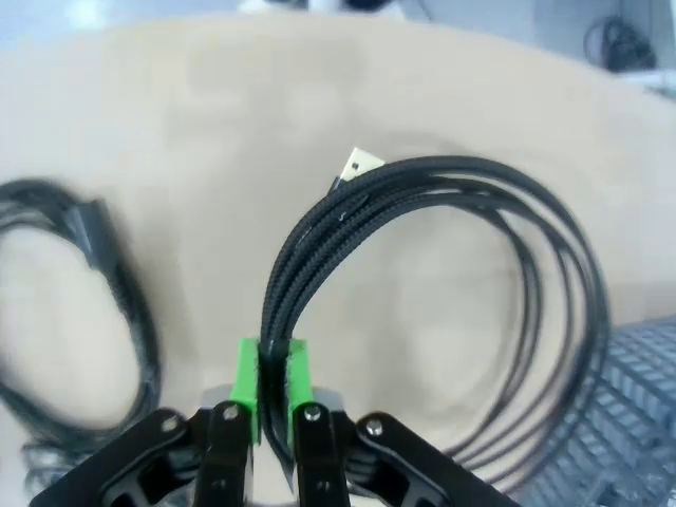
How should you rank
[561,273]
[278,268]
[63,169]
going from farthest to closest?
[561,273], [63,169], [278,268]

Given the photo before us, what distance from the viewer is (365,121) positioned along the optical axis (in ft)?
0.556

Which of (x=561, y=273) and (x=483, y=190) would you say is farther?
(x=561, y=273)

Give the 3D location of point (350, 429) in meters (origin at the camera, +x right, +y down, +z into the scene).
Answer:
(0.003, 0.045, 0.097)

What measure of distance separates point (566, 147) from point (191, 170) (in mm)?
197

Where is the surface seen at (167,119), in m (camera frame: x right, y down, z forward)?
(-0.079, -0.066, 0.159)

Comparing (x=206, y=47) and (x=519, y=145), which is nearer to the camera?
(x=206, y=47)

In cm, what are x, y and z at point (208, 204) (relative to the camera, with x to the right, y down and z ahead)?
(-6.1, -2.7, 17.3)

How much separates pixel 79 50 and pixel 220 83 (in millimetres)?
82

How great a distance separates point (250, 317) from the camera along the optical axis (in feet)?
0.628

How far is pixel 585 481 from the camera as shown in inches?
7.43

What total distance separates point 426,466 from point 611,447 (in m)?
0.184

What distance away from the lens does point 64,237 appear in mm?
163

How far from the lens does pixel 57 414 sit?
0.196m

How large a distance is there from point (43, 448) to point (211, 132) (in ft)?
0.746

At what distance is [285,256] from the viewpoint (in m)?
0.135

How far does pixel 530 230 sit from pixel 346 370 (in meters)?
0.128

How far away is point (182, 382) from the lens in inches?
7.81

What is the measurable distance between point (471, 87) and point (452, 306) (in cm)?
11.5

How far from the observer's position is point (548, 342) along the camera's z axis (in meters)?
0.219

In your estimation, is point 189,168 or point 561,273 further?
point 561,273

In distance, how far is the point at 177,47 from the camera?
14.9 centimetres

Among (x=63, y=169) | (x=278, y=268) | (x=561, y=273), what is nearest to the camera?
(x=278, y=268)
